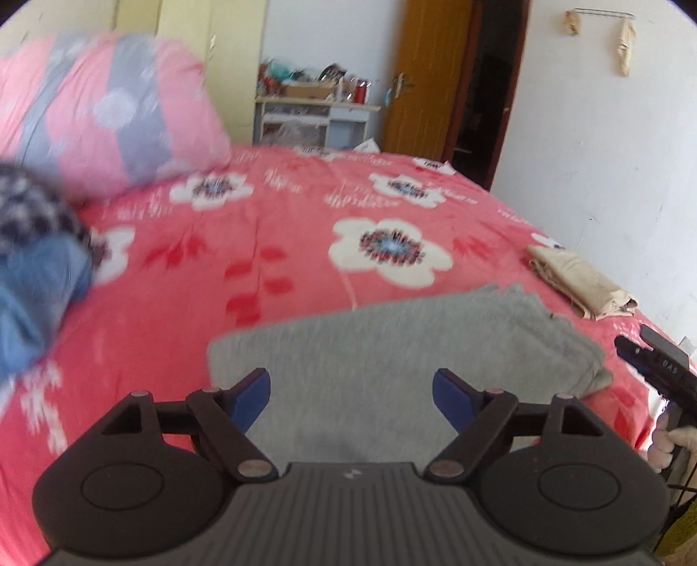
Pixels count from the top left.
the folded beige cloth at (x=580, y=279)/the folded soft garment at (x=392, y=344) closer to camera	The folded soft garment.
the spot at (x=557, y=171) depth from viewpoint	1.57 meters.
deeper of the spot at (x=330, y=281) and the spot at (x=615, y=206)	The spot at (x=615, y=206).
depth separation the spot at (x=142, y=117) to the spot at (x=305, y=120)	1.44 meters.
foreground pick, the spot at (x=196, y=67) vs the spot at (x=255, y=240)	The spot at (x=255, y=240).
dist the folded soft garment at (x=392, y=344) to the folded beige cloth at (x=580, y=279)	0.51 meters.
